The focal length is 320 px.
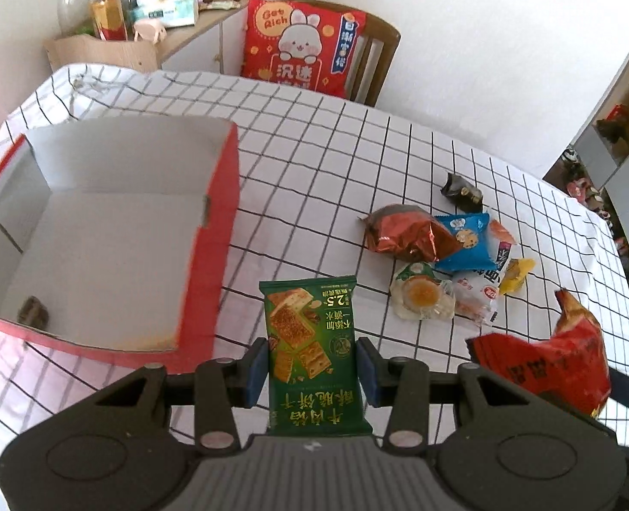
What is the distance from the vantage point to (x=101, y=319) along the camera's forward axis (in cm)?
25.6

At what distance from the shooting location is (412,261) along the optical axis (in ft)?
1.020

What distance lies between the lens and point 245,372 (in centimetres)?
10.1

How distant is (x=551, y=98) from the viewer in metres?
0.834

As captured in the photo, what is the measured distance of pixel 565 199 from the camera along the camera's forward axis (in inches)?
18.81

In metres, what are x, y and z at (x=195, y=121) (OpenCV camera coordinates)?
(-0.110, -0.125, 0.265)

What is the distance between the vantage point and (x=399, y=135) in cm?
46.4

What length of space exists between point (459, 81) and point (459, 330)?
98.7 cm

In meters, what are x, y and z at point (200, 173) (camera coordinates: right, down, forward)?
(-0.119, -0.087, 0.317)

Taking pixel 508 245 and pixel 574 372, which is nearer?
pixel 574 372

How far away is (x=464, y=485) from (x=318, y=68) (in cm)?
102.1

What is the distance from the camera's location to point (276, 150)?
1.327ft

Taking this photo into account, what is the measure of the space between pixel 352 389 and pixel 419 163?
0.383 meters

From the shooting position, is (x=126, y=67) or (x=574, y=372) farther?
(x=126, y=67)

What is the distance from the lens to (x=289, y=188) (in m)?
0.373

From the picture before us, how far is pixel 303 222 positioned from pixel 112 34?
59.1cm

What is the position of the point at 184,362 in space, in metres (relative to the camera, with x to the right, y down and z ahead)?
(-0.082, 0.067, 0.184)

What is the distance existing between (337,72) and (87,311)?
94.1 centimetres

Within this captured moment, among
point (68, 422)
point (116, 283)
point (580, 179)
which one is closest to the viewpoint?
point (68, 422)

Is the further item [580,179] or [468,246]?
[580,179]

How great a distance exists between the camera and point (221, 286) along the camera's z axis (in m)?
0.297

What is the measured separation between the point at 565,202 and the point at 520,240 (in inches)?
8.62

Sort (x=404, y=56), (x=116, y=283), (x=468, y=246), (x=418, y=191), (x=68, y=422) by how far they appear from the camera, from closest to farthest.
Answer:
1. (x=68, y=422)
2. (x=116, y=283)
3. (x=468, y=246)
4. (x=418, y=191)
5. (x=404, y=56)
